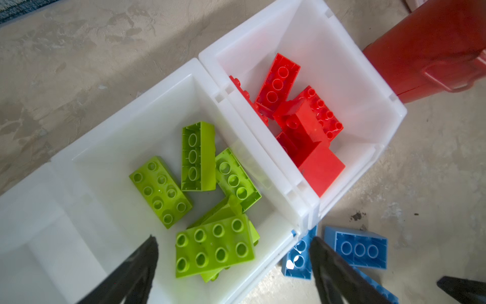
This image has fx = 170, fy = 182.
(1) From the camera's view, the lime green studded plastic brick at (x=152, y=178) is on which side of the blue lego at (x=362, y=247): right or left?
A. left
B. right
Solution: A. left
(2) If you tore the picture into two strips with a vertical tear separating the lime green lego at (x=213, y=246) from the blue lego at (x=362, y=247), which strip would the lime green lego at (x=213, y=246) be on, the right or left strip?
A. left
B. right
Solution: A. left
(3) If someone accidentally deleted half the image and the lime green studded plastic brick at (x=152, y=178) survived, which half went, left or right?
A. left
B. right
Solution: B. right
